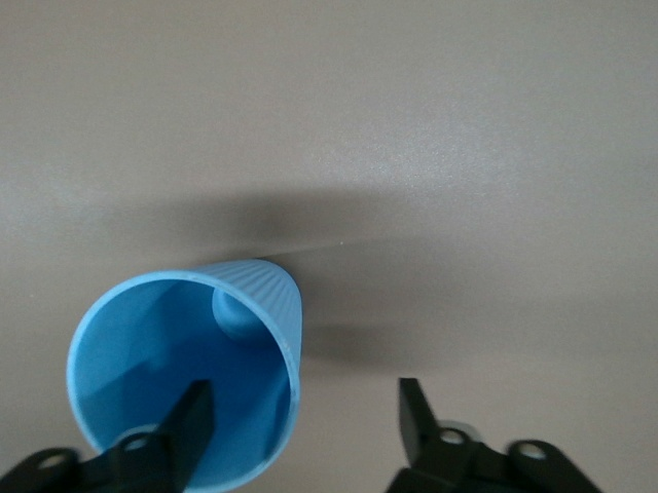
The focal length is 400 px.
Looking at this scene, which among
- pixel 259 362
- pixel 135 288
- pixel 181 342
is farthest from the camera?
pixel 259 362

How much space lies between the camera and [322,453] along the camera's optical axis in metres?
0.252

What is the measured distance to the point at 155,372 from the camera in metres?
0.186

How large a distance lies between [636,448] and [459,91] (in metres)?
0.238

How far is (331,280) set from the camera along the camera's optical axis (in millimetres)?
235

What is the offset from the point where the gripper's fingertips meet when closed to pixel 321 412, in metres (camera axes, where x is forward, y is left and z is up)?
(0.084, -0.004, -0.043)

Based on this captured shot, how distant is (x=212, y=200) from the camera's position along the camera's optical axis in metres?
0.232

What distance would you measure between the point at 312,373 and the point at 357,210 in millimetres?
104

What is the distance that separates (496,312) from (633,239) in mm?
86

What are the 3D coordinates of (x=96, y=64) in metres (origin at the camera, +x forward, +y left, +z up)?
(0.225, 0.135, 0.105)

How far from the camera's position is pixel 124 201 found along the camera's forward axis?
9.28 inches

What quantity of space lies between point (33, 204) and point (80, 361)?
5.74 inches

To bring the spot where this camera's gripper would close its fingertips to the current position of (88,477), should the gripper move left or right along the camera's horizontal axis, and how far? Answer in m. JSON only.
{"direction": "left", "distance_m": 0.053}

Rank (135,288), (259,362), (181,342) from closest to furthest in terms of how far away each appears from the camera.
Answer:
(135,288), (181,342), (259,362)

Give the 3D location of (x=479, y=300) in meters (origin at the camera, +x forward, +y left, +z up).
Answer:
(0.232, -0.086, -0.031)

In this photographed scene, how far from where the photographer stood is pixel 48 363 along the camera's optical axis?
25.4 centimetres

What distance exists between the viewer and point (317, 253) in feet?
0.766

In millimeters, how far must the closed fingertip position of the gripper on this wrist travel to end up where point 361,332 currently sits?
81

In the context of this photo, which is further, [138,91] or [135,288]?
[138,91]

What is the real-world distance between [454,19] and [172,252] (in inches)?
8.12

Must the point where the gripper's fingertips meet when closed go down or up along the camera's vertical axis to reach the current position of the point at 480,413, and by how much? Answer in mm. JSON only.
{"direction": "down", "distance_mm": 42}

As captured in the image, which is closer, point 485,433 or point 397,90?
point 397,90

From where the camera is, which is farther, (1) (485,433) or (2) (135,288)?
(1) (485,433)

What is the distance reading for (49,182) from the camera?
0.237 metres

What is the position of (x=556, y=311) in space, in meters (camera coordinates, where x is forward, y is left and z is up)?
(0.230, -0.131, -0.037)

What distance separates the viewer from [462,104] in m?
0.217

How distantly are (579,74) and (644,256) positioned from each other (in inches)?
4.25
